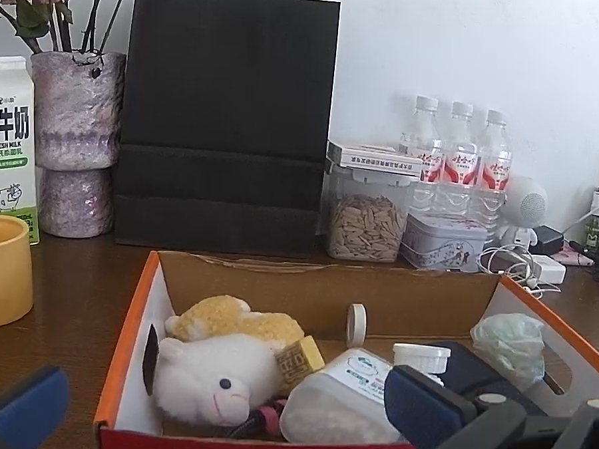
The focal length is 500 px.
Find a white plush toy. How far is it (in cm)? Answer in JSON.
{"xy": [213, 380], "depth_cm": 27.5}
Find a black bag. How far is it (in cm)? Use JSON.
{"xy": [227, 96], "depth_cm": 58.0}
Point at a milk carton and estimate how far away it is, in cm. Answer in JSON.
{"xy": [2, 116], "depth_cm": 52.2}
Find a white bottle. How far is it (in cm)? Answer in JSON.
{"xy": [423, 144], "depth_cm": 67.7}
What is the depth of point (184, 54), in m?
0.566
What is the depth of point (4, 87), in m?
0.516
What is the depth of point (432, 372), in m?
0.309
